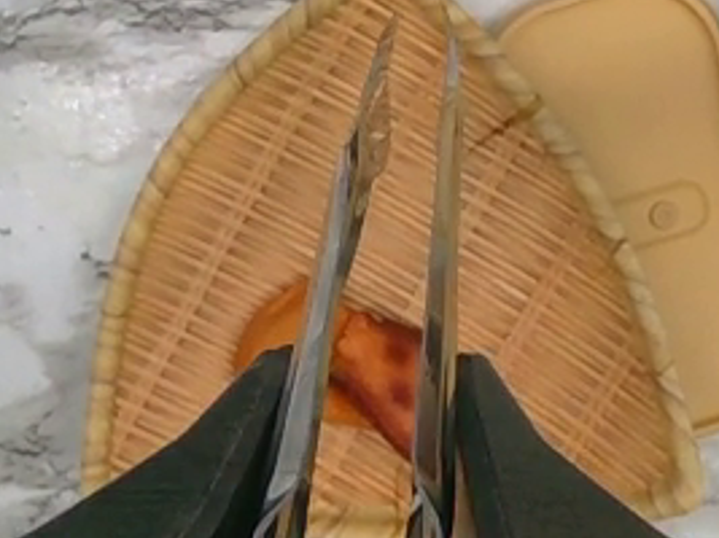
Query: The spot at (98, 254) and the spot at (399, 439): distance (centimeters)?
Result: around 14.1 centimeters
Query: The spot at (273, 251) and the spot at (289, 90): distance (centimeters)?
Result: around 6.4 centimeters
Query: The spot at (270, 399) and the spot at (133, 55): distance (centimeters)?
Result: around 31.2 centimeters
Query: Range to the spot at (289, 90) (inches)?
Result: around 15.3 inches
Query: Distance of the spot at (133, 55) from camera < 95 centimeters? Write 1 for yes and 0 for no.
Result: 1
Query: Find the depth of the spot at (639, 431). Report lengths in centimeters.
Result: around 38.1 centimeters
